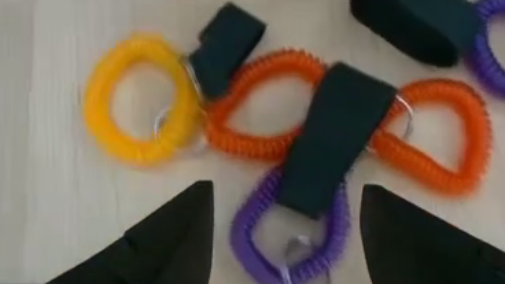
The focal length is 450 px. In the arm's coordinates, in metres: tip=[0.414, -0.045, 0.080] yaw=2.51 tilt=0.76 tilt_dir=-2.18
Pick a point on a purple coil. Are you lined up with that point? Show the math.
Purple coil: at (290, 232)
Spot straight below the gripper: (272, 255)
Gap right in the image ~ 0.008 m
Gap up in the image ~ 0.010 m
Image right, in the arm's axes = (cos(yaw), sin(yaw)) = (cos(2.51), sin(2.51)) = (-0.807, 0.590)
Image up, in the arm's axes = (-sin(yaw), cos(yaw)) = (-0.590, -0.807)
Move = gap right * image right + gap up * image up = 0.008 * (-0.807, 0.590) + 0.010 * (-0.590, -0.807) = (-0.012, -0.003) m
Target = tip + move = (0.414, -0.045) + (-0.012, -0.003) = (0.402, -0.048) m
Distance to move = sqrt((-0.012)**2 + (-0.003)**2) = 0.012 m
Lined up (within 0.02 m)? 0.012 < 0.02, so yes
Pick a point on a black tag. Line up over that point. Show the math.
Black tag: at (330, 137)
Spot straight below the gripper: (272, 255)
Gap right in the image ~ 0.024 m
Gap up in the image ~ 0.042 m
Image right, in the arm's axes = (cos(yaw), sin(yaw)) = (cos(2.51), sin(2.51)) = (-0.807, 0.590)
Image up, in the arm's axes = (-sin(yaw), cos(yaw)) = (-0.590, -0.807)
Move = gap right * image right + gap up * image up = 0.024 * (-0.807, 0.590) + 0.042 * (-0.590, -0.807) = (-0.044, -0.020) m
Target = tip + move = (0.414, -0.045) + (-0.044, -0.020) = (0.370, -0.065) m
Distance to move = sqrt((-0.044)**2 + (-0.020)**2) = 0.048 m
Lined up before the move (within 0.02 m)? 0.048 >= 0.02, so no
